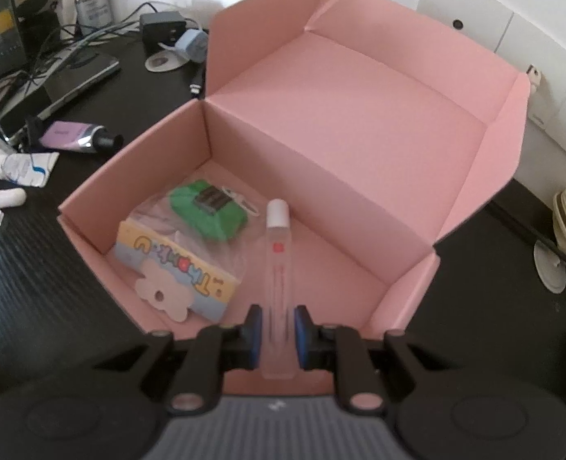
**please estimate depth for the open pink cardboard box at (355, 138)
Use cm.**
approximately 15.8 centimetres

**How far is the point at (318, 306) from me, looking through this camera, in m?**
approximately 0.180 metres

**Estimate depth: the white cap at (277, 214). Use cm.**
approximately 18.2 centimetres

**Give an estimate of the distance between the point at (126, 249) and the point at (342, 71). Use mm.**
approximately 185 millimetres

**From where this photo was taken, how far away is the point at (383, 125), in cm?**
approximately 16.2 centimetres

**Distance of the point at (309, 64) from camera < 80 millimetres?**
no

